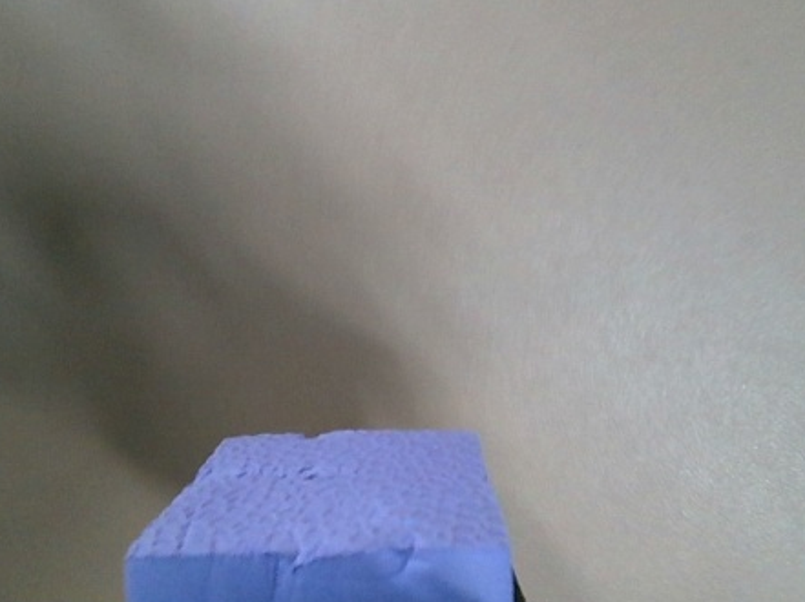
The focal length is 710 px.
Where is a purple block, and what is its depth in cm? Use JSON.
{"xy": [322, 590], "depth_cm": 9.9}
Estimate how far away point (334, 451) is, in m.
0.142
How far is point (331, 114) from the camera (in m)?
0.219
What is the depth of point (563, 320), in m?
0.220
